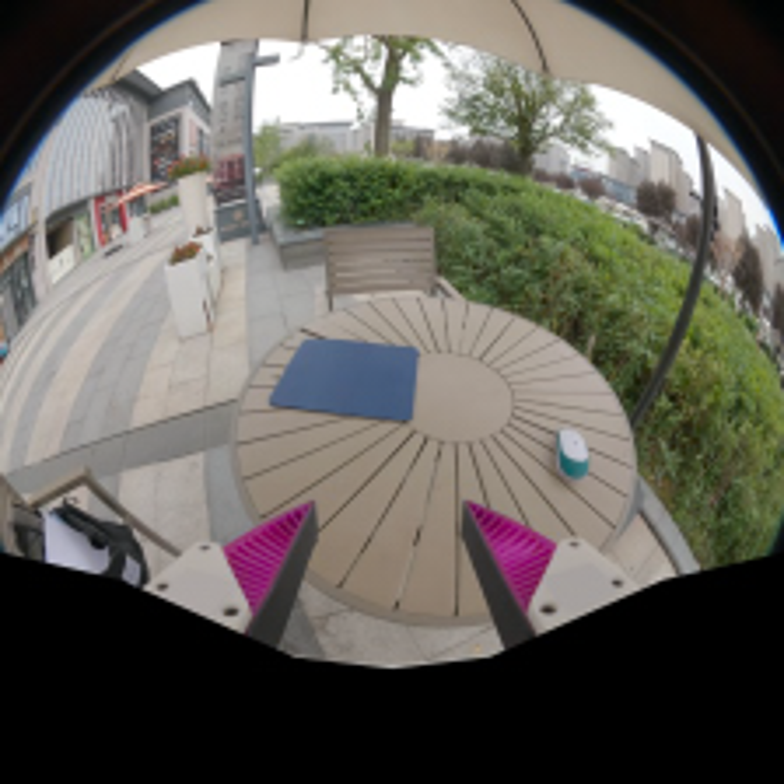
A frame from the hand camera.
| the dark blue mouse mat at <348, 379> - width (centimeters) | 25.5 |
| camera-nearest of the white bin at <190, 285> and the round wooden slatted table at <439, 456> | round wooden slatted table |
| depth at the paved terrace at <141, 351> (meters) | 1.848 |
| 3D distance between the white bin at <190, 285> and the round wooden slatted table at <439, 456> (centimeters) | 223.4 |
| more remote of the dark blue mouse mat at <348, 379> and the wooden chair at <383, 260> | wooden chair |
